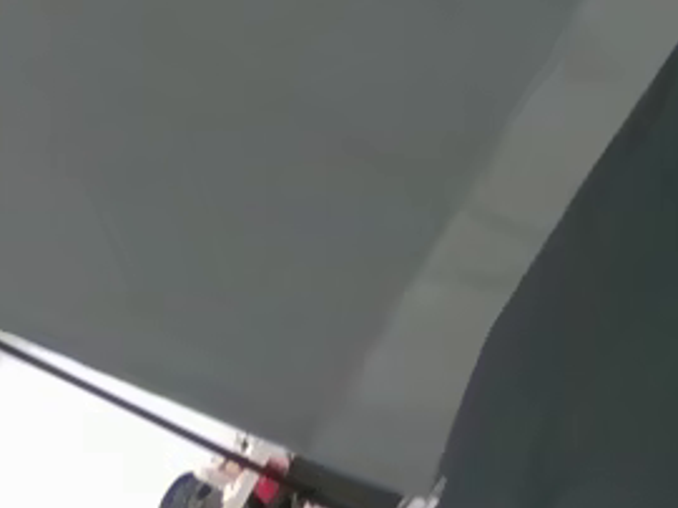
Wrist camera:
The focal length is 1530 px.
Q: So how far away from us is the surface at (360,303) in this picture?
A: 2.202 m
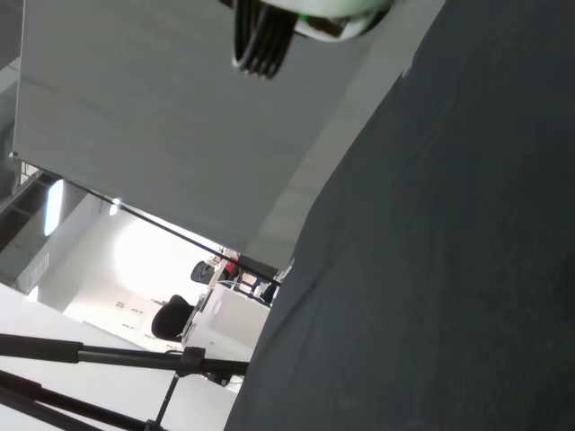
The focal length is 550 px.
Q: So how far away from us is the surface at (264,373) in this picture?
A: 0.613 m
